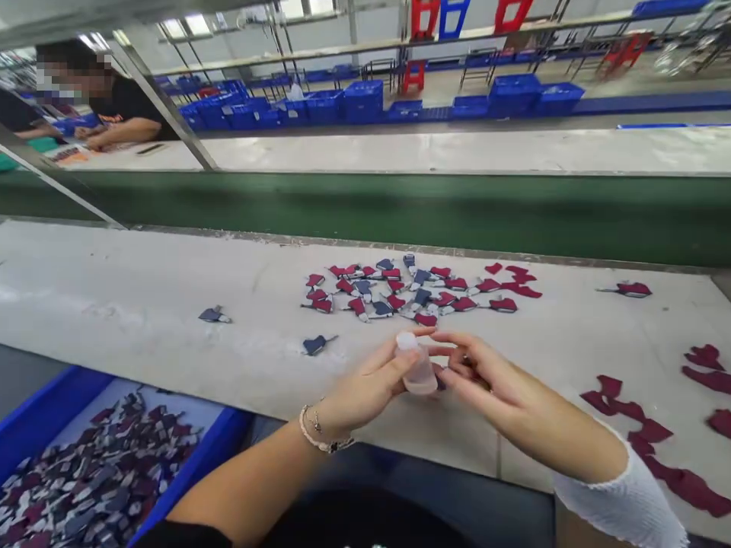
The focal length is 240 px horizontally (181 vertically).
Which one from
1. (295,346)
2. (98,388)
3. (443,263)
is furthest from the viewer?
(98,388)

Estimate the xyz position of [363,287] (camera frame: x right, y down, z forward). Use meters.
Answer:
(-0.005, 0.032, 0.447)

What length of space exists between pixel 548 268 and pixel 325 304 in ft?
1.40

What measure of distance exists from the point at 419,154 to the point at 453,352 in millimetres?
917

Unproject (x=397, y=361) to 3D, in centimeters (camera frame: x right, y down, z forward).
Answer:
(3.0, 11.0, 23.5)

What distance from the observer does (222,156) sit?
35.90 inches

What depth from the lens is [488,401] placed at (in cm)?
19.0

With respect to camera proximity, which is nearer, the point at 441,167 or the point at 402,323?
the point at 402,323

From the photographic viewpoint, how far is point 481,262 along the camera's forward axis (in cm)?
48.4

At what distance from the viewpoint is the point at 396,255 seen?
0.49 metres

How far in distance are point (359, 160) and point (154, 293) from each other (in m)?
0.83

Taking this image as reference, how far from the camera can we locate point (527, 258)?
0.49 metres

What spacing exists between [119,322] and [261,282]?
12.44 inches

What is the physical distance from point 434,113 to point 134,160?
10.325ft

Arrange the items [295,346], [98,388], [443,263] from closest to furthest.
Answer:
[295,346]
[443,263]
[98,388]

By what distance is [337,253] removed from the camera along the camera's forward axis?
51.4 centimetres

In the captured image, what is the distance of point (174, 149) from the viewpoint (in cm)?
105.6

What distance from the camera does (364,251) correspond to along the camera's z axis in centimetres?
51.6

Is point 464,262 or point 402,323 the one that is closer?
point 402,323

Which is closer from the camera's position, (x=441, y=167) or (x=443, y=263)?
(x=443, y=263)

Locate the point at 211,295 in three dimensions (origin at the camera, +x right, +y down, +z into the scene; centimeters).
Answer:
(-32.4, 5.9, 47.9)

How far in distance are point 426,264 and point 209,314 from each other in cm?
43.4

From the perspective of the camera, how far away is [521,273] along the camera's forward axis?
0.47m
